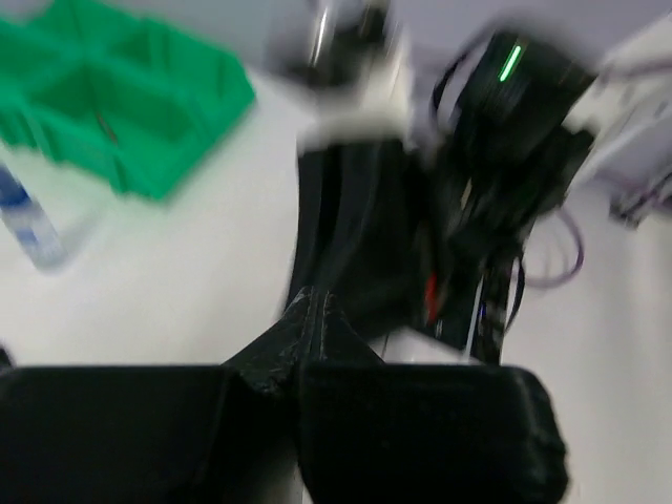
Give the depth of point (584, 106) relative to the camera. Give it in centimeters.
30.1cm
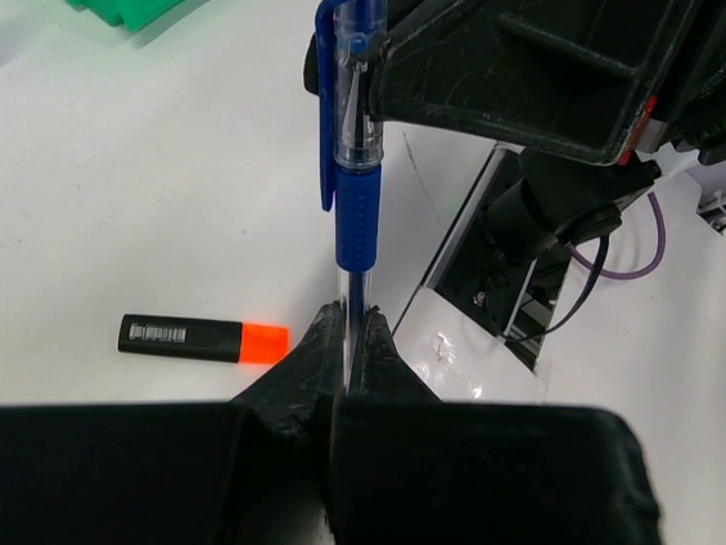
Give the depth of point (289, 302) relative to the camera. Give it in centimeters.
36.9cm
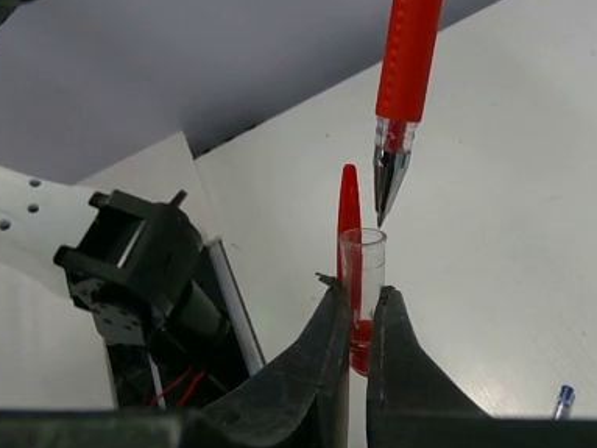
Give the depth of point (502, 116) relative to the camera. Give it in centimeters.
56.6cm
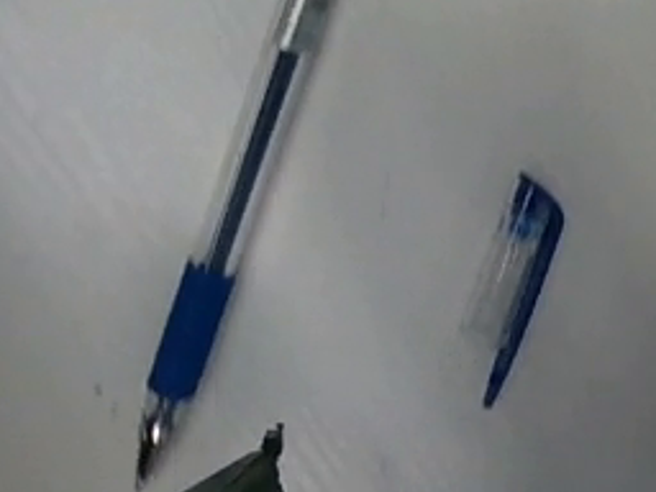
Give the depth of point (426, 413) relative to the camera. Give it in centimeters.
21.9cm
